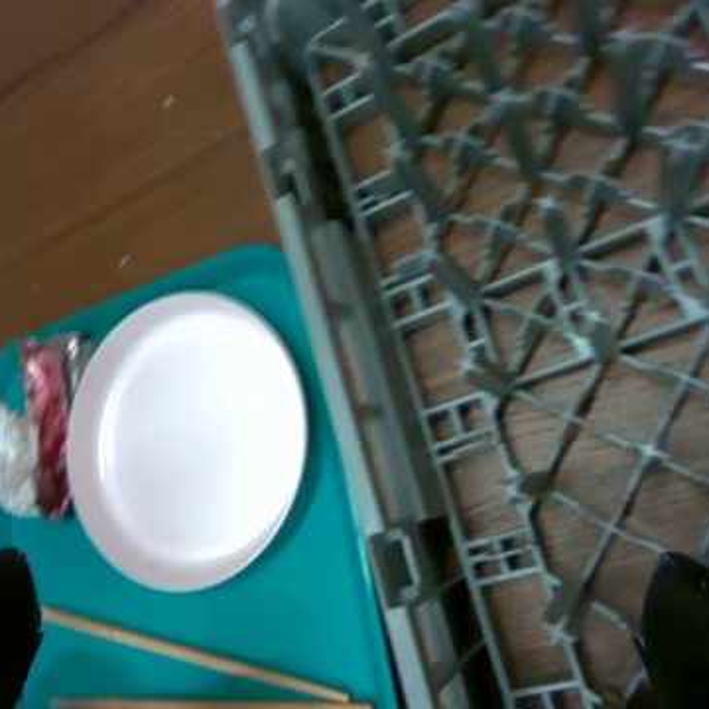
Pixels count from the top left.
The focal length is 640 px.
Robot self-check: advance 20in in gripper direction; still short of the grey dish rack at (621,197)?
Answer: No
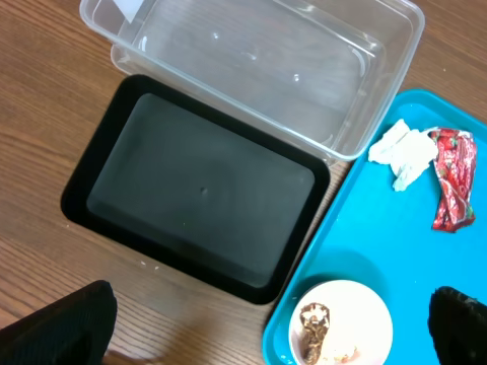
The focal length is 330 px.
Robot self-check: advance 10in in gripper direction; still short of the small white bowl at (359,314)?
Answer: No
